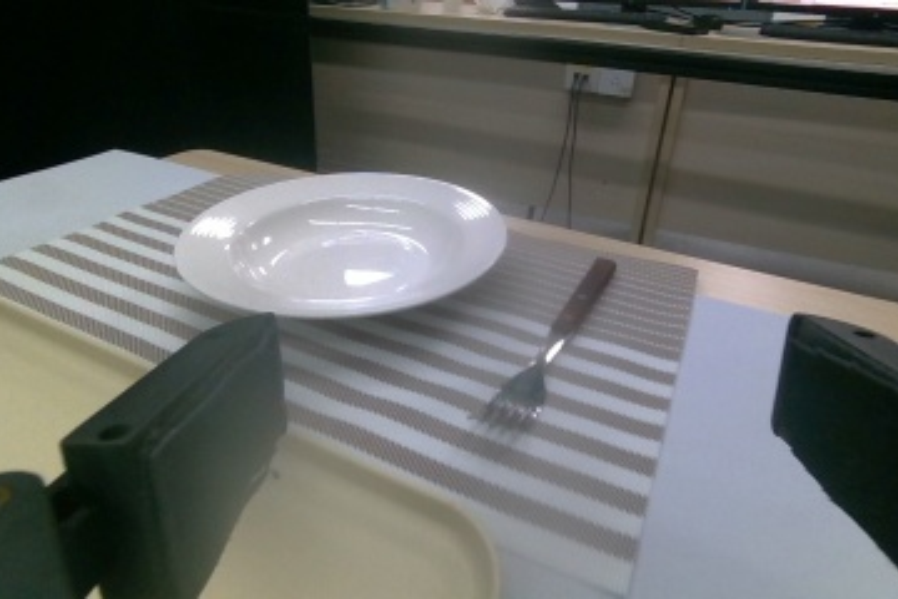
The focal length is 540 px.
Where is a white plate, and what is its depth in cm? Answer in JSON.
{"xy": [340, 240], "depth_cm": 40.6}
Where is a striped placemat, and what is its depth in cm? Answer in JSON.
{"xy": [602, 438], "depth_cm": 25.6}
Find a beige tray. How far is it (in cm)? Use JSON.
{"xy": [28, 375], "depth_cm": 27.5}
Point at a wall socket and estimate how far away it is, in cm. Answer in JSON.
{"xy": [602, 81], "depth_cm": 133.9}
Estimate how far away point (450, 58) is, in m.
1.48
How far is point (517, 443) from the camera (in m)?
0.25
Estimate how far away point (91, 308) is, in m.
0.33
